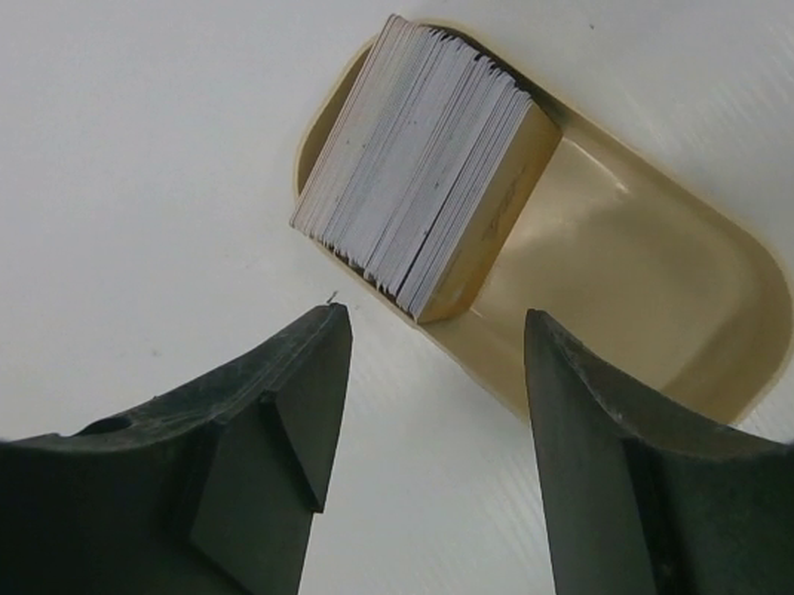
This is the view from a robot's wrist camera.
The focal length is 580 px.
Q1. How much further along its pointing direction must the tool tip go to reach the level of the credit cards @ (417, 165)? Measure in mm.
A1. 68 mm

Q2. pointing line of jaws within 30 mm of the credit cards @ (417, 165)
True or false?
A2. True

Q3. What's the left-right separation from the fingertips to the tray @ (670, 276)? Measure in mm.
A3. Right: 91 mm

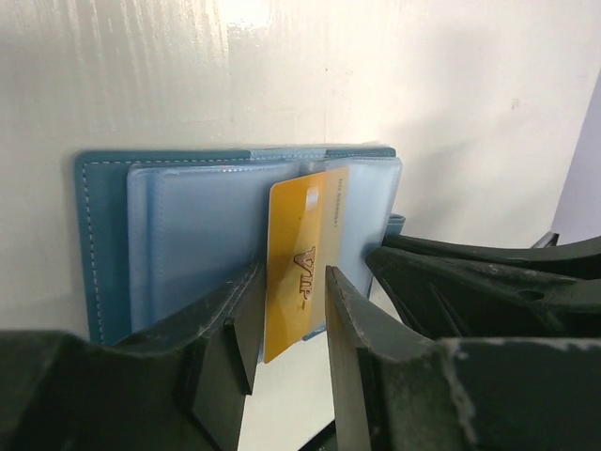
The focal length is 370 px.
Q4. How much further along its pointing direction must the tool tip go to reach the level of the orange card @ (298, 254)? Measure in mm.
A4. 14 mm

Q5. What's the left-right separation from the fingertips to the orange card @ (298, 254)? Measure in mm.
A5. Right: 4 mm

